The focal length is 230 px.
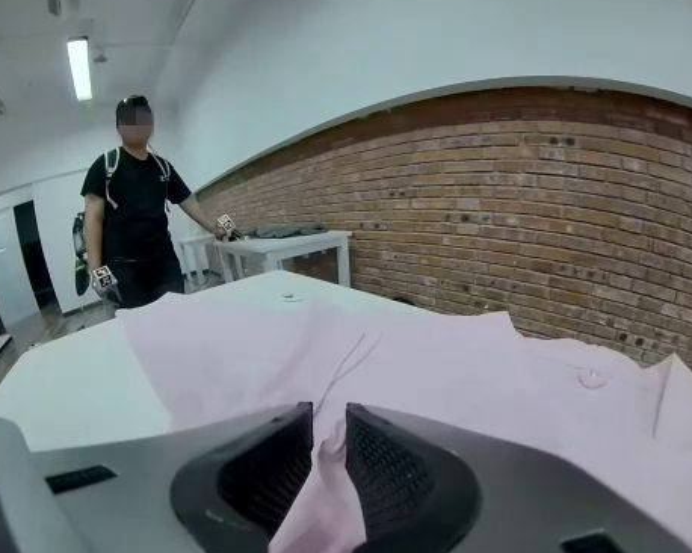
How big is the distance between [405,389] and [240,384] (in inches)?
5.39

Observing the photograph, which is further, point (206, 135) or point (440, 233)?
point (206, 135)

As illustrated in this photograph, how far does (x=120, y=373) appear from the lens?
6.77 inches

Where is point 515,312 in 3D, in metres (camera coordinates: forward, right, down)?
(0.978, 0.830, 0.159)

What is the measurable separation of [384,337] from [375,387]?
7.4 cm

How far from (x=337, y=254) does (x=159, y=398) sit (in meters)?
1.289

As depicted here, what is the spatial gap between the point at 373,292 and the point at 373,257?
0.233 meters

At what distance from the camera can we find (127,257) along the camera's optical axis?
0.778 m

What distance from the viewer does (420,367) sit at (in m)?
0.184

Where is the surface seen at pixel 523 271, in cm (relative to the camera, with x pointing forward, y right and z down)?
(92.3, 81.7, -3.6)

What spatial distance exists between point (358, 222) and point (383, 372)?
4.378 feet

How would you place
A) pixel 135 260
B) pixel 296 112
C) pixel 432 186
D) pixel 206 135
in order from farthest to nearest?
pixel 206 135 → pixel 296 112 → pixel 432 186 → pixel 135 260

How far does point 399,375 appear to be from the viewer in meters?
0.178

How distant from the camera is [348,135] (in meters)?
1.320

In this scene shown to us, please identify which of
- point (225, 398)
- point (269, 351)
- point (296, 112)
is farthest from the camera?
point (296, 112)

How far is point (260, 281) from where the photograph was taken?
478 millimetres

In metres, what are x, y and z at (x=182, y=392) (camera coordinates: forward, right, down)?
(0.157, -0.144, 0.101)

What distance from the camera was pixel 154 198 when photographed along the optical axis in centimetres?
88.2

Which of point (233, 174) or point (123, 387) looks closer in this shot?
point (123, 387)

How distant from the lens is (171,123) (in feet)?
9.241

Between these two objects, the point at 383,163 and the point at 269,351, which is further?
the point at 383,163

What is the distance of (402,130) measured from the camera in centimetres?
111.2

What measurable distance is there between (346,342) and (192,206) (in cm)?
137.9
